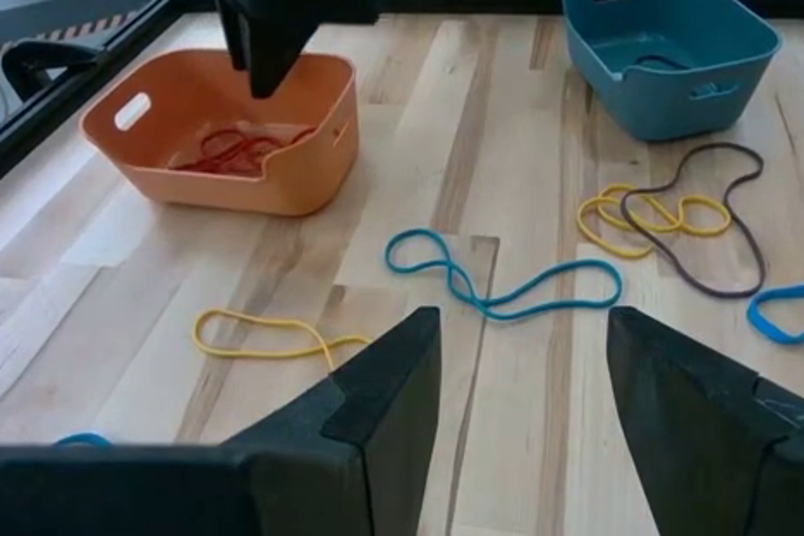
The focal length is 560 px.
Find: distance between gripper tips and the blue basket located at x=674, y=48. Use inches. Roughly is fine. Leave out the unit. 16
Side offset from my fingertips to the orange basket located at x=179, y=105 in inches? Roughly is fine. 9 to the left
